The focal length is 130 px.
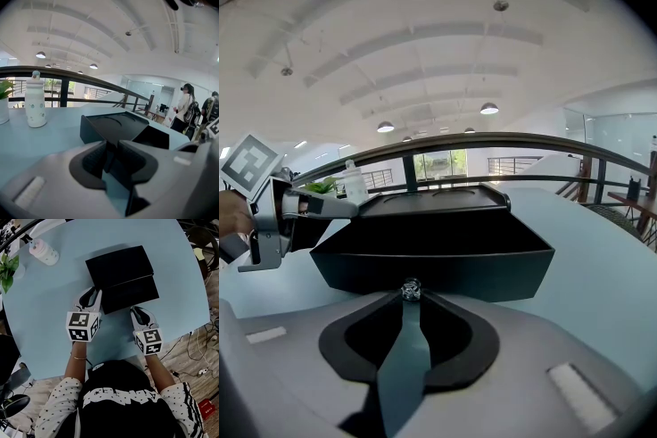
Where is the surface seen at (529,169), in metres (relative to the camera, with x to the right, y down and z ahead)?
(1.501, -0.776, 1.986)

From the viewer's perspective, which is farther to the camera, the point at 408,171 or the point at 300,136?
the point at 300,136

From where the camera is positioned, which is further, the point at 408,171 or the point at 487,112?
the point at 487,112

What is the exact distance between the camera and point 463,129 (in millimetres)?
5969

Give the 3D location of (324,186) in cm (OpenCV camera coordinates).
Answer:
(-45.1, -14.0, 41.9)

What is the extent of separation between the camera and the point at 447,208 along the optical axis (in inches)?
6.74

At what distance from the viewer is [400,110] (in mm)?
4387

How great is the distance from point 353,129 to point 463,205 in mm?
6016

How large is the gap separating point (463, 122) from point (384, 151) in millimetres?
6847

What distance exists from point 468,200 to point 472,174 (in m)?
7.871

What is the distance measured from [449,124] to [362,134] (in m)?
3.997

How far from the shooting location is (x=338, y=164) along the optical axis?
2.202 ft

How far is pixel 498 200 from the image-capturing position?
0.606 ft

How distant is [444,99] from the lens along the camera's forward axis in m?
4.130

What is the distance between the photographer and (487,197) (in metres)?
0.205

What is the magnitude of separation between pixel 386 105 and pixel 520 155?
5024 millimetres

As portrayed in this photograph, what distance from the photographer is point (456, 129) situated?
19.502 ft

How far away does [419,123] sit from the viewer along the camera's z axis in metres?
5.645

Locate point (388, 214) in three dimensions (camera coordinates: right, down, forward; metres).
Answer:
(-0.065, -0.006, 0.169)

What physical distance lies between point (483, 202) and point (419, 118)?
6750mm
